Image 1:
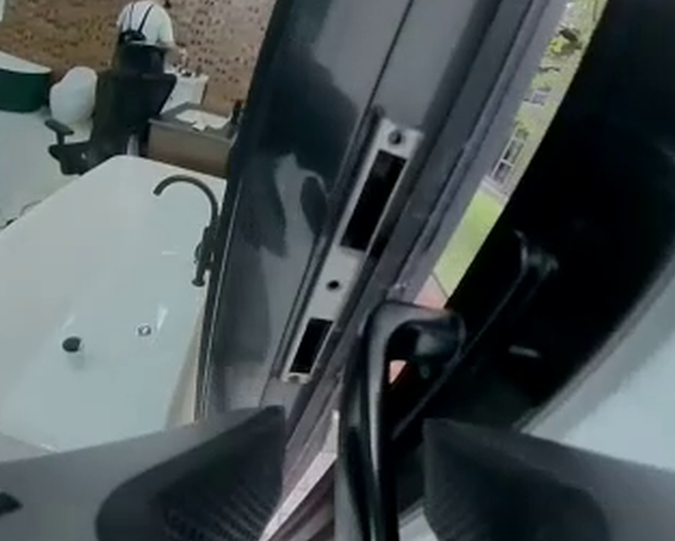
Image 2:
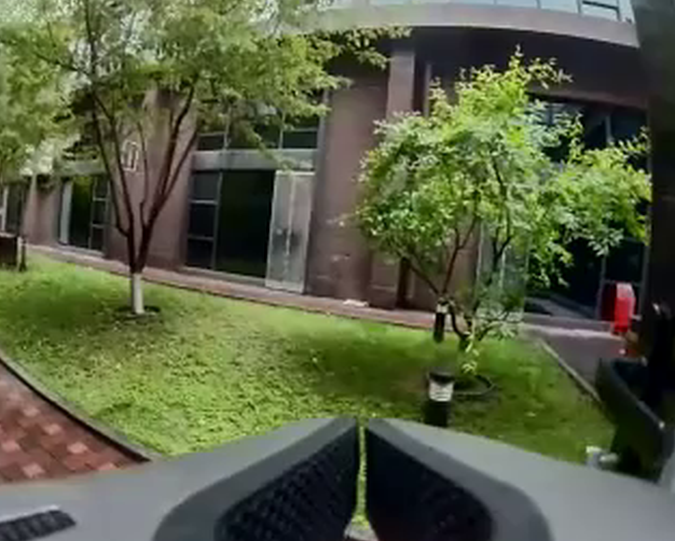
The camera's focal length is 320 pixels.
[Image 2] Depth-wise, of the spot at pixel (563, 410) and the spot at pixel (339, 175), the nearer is the spot at pixel (563, 410).
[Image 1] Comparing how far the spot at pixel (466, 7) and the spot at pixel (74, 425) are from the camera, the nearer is the spot at pixel (466, 7).
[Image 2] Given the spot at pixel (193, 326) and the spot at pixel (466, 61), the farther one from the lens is the spot at pixel (466, 61).
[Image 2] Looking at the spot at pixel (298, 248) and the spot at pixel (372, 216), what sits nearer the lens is the spot at pixel (372, 216).
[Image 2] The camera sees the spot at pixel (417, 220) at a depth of 2.16 metres.
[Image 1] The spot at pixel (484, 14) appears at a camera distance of 0.10 metres.
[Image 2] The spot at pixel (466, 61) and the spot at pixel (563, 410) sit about 6.02 metres from each other.
